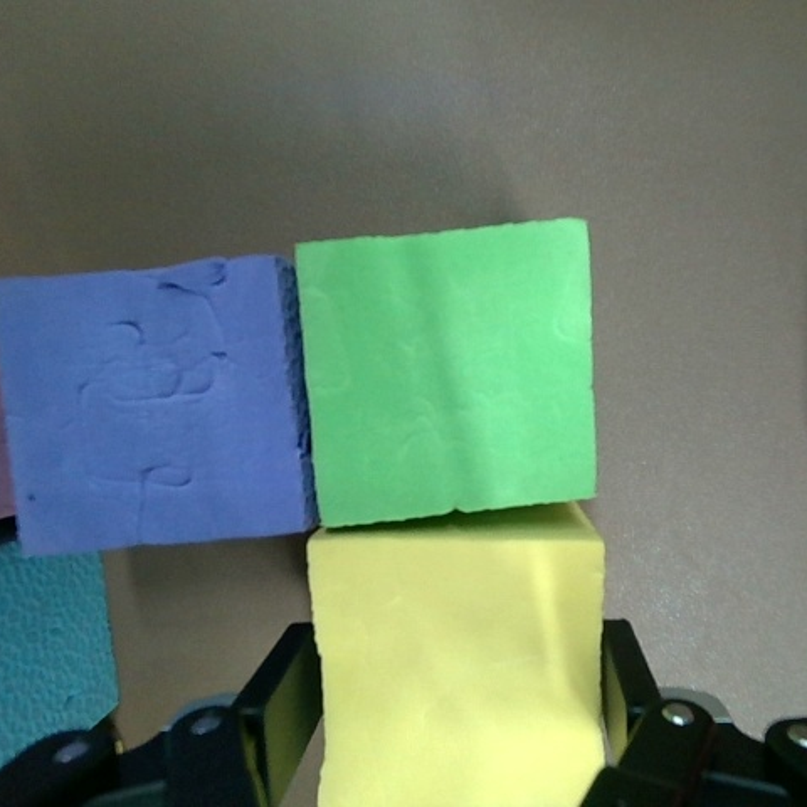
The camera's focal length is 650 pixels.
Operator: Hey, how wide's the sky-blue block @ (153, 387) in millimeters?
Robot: 62
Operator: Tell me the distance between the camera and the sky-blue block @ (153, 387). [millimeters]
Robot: 136
